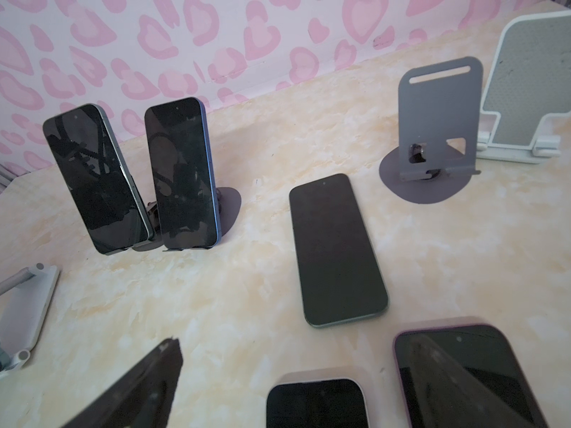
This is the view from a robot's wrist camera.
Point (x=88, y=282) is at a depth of 31.7 centimetres.
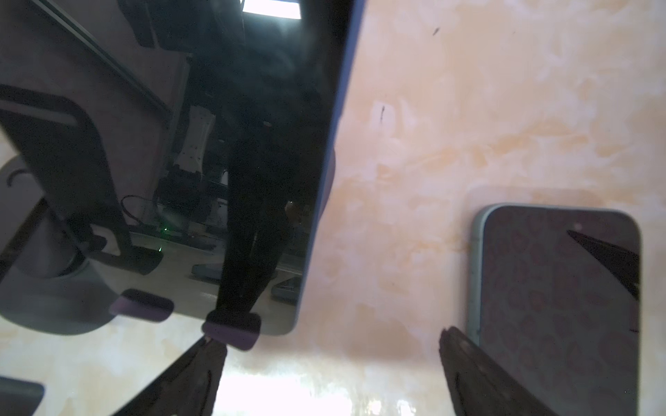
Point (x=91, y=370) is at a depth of 11.0 centimetres.
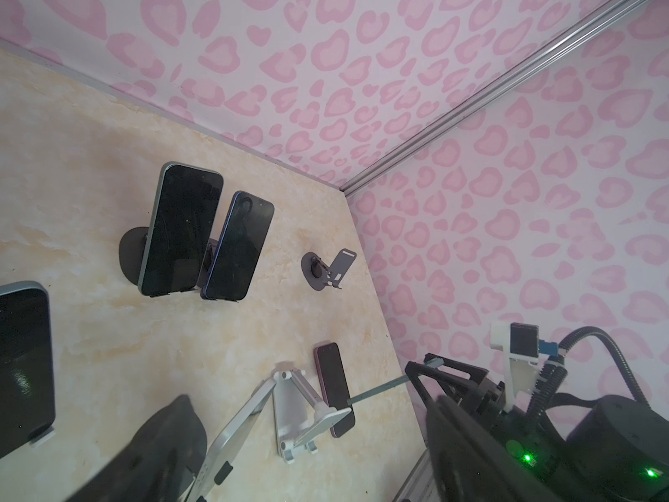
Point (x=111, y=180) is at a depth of 34.4 centimetres.
